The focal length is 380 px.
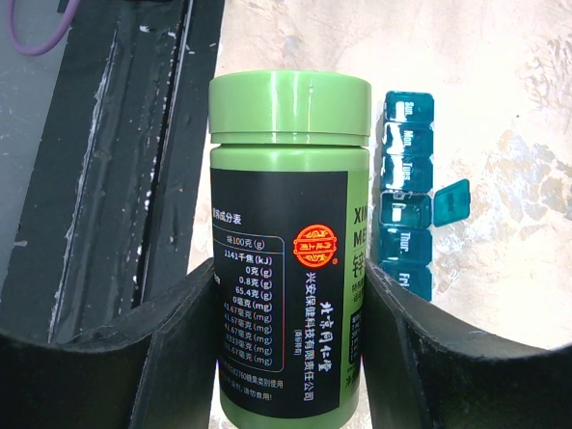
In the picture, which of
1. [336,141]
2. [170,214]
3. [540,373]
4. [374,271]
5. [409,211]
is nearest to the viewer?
[540,373]

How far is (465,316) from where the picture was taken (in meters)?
0.28

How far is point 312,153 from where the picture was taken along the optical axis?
9.7cm

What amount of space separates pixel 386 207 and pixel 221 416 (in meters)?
0.20

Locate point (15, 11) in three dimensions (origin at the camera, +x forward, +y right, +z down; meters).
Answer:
(0.390, -0.273, -0.206)

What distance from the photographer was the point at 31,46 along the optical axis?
377 mm

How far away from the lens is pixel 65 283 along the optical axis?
0.31 meters

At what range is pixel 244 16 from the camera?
373 mm

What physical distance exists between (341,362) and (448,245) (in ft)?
0.72

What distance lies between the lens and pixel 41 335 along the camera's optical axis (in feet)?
0.99

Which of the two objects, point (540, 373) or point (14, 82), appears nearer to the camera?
point (540, 373)

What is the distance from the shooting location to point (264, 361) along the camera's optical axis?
0.353 feet

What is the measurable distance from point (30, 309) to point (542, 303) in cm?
40.5

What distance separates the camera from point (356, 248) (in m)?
0.11

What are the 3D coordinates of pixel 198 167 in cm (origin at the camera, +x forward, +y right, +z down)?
(33.8, -7.7, -4.2)

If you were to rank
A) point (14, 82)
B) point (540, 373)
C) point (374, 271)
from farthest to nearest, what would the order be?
point (14, 82)
point (374, 271)
point (540, 373)

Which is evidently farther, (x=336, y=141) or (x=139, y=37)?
(x=139, y=37)

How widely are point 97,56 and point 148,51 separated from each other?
48 mm

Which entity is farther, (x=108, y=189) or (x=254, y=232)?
(x=108, y=189)

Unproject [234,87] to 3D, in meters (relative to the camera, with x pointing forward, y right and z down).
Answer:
(0.098, -0.013, -0.033)

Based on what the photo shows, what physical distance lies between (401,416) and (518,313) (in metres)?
0.25

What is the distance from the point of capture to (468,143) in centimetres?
32.0

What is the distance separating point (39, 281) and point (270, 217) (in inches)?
11.70
